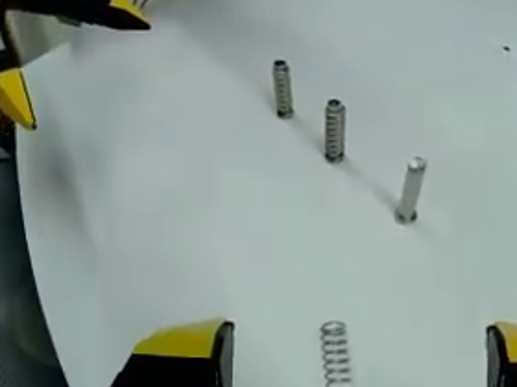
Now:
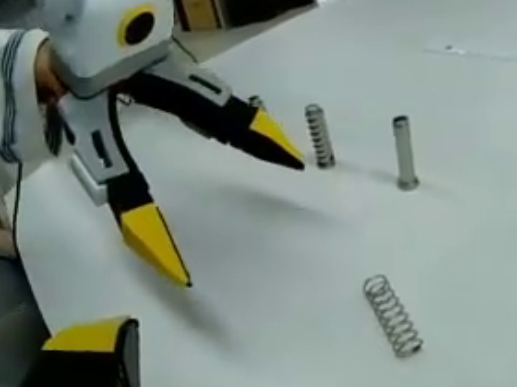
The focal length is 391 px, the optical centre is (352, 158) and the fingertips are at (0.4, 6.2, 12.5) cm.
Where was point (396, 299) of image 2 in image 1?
[346, 346]
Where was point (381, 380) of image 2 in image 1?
out of view
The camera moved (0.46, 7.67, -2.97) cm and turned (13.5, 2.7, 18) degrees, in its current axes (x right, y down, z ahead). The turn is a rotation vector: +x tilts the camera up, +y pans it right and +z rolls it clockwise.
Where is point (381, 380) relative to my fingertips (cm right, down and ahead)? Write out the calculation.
In image 1: out of view, so can't triangulate
Depth by eye: about 17.6 cm
Right of the camera: about 1.5 cm
Down from the camera: about 11.4 cm
From the fingertips = (right, down, depth) - fingertips = (1.5, 11.4, 17.6) - (0.4, 6.2, 12.5) = (1.1, 5.2, 5.1) cm
Between the fingers? no
